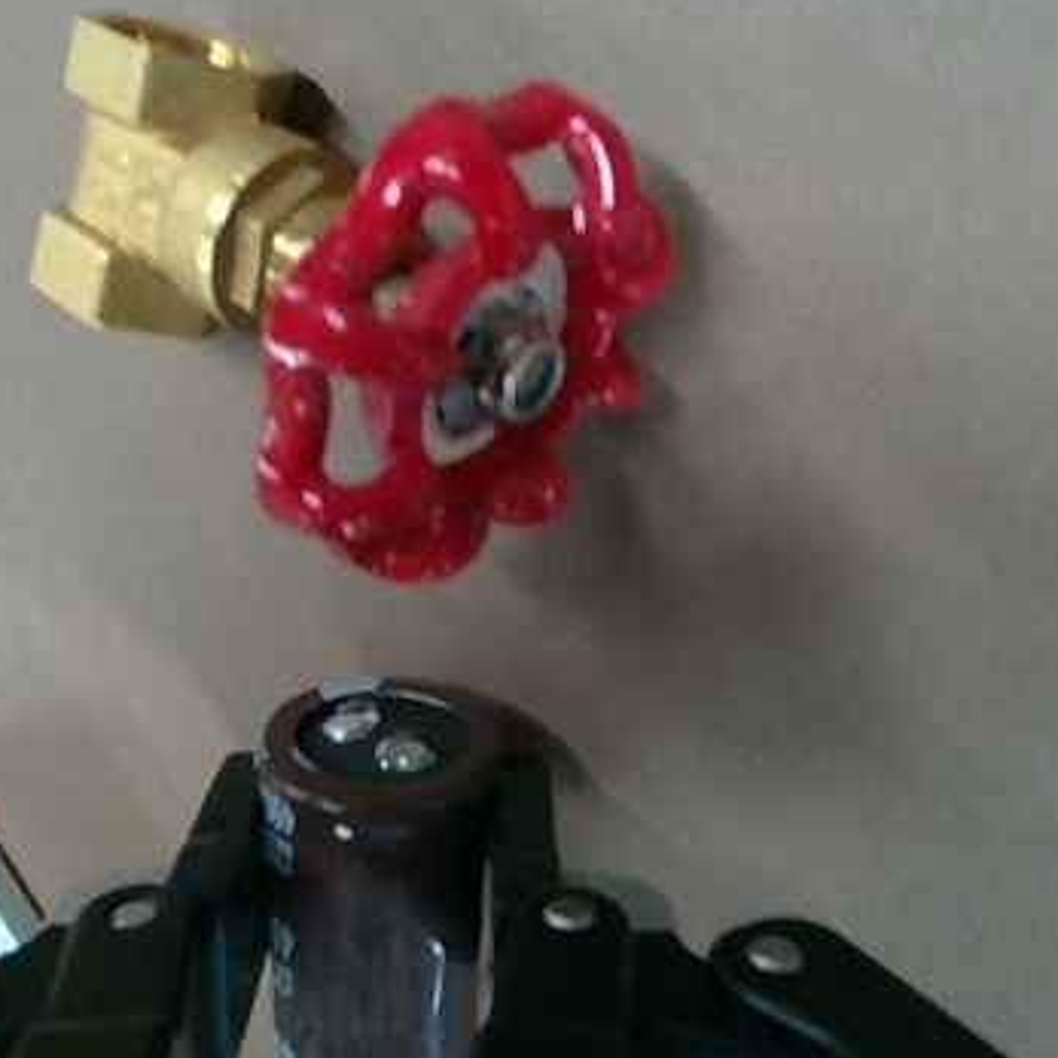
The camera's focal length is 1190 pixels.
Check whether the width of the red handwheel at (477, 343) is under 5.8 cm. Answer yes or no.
Yes.
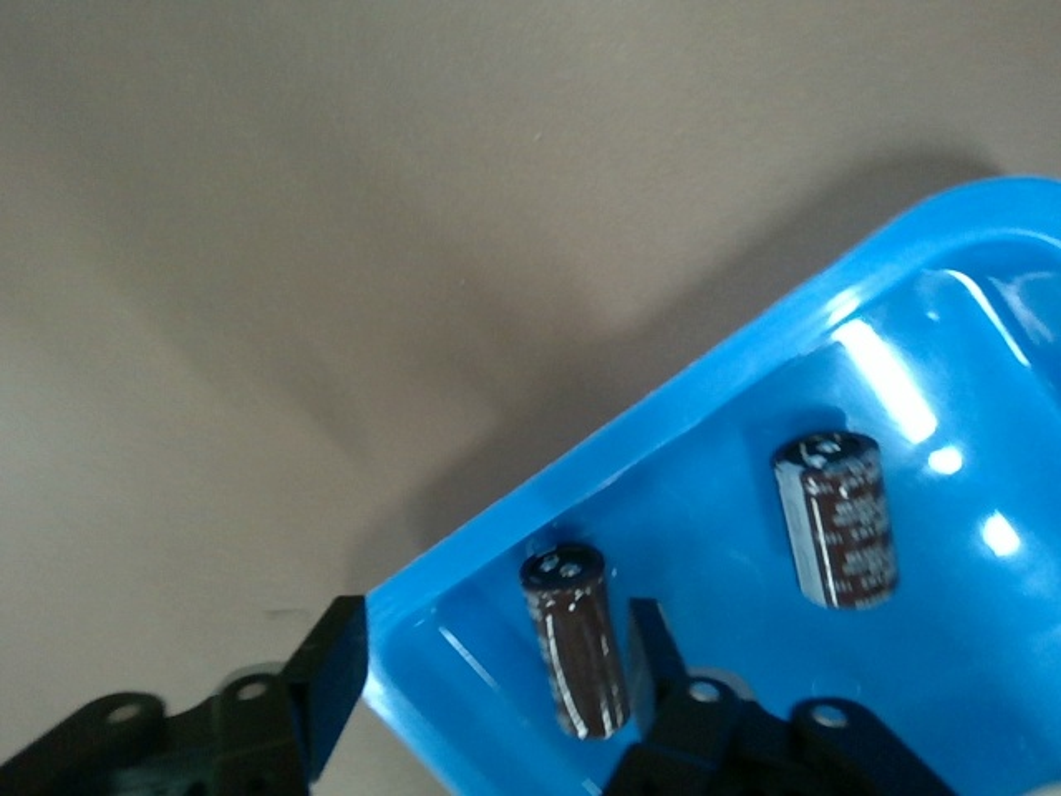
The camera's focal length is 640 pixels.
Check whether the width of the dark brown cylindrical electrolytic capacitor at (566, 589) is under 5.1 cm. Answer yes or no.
Yes.
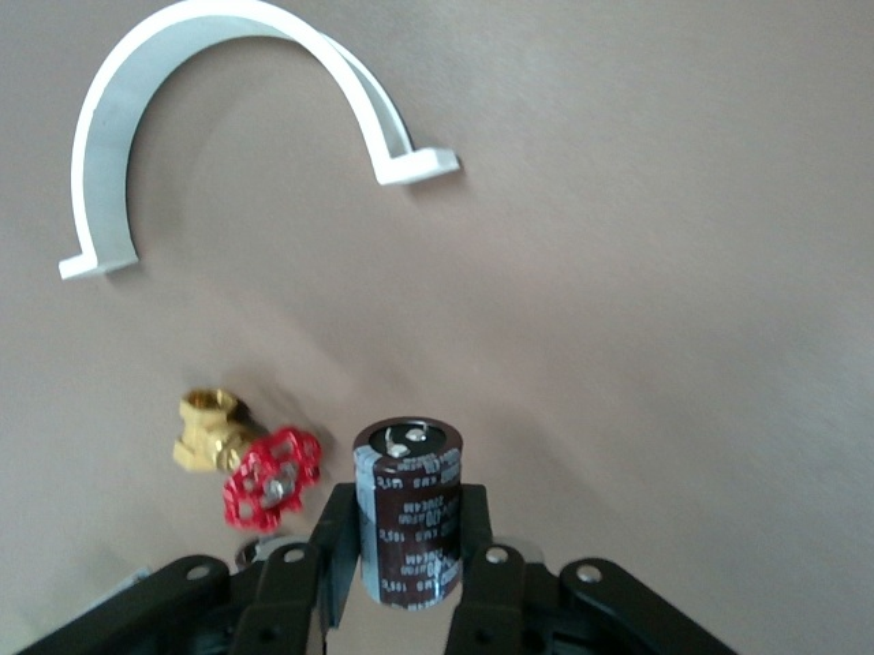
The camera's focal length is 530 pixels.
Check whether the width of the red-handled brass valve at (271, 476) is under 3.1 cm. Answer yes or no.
No.
